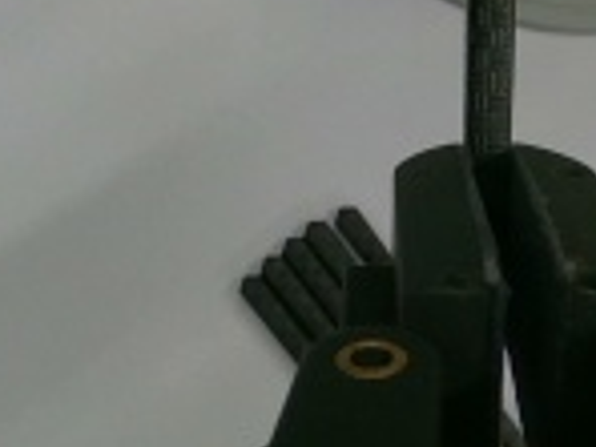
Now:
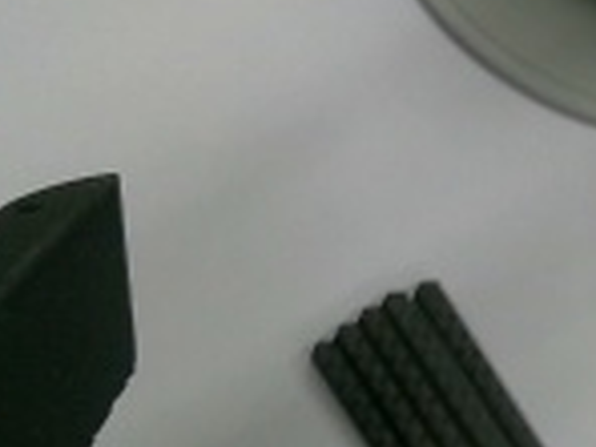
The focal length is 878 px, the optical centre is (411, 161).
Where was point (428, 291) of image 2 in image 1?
[348, 217]
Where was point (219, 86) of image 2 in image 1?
[117, 19]
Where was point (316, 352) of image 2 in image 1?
[243, 286]
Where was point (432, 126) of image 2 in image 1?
[342, 41]
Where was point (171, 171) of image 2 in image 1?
[79, 116]
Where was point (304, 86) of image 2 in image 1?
[205, 10]
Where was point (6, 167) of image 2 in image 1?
out of view
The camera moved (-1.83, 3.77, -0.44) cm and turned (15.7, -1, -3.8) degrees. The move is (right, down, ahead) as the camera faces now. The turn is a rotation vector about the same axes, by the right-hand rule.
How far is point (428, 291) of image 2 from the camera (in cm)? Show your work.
Match in image 1: (348, 217)
Lens distortion: small
Corrected for the turn = (348, 217) rotated by (-15.7, 1, 3.8) degrees = (348, 465)
Disparity in y = 465 − 291 = 174 px
Pixels from centre = 465 − 161 = 304 px
Depth = (focal length × move down − pixels from centre × move ahead) ÷ disparity = (878 × 3.77 − 304 × (-0.44)) ÷ 174 = (3310.06 − (-133.76)) ÷ 174 = 3443.82 ÷ 174 = 19.8 cm
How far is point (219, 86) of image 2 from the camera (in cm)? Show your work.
Match in image 1: (117, 19)
Lens distortion: small
Corrected for the turn = (117, 19) rotated by (-15.7, 1, 3.8) degrees = (139, 243)
Disparity in y = 243 − 86 = 157 px
Pixels from centre = 243 − 161 = 82 px
Depth = (focal length × move down − pixels from centre × move ahead) ÷ disparity = (878 × 3.77 − 82 × (-0.44)) ÷ 157 = (3310.06 − (-36.08)) ÷ 157 = 3346.14 ÷ 157 = 21.3 cm
